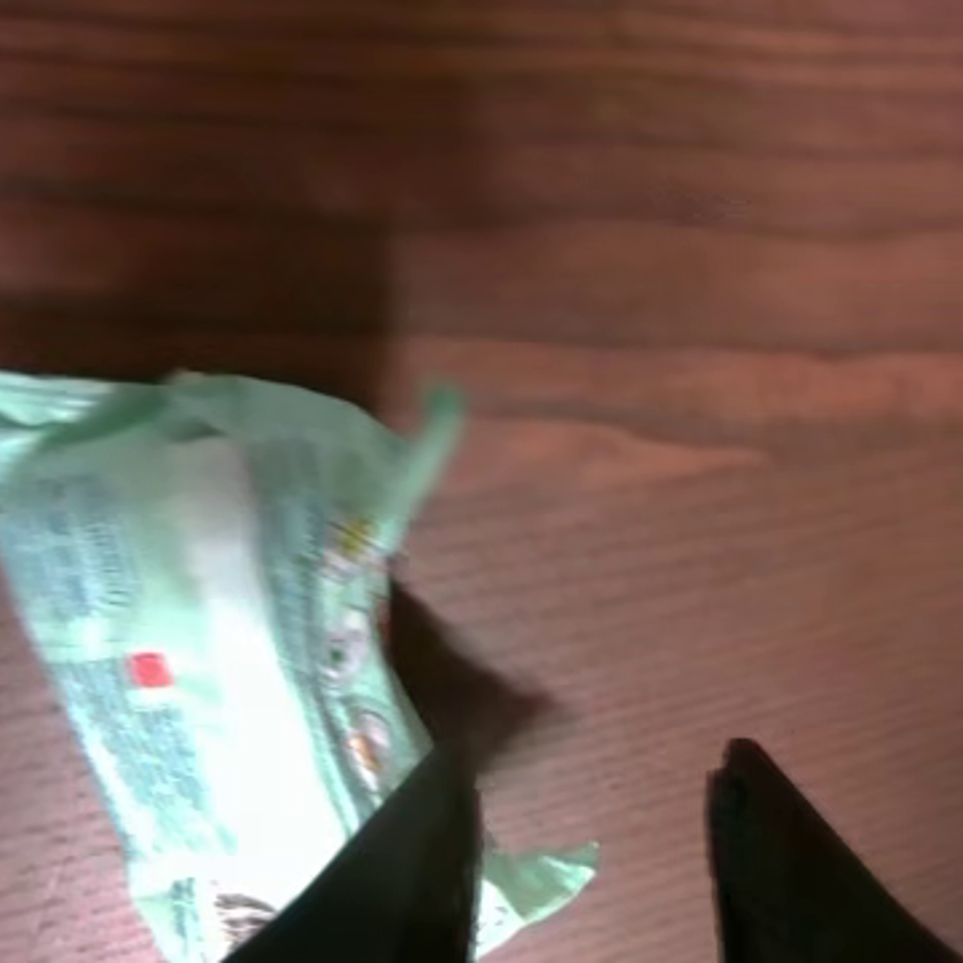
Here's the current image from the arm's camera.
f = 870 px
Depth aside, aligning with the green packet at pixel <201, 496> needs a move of 2 inches left and 1 inch up.
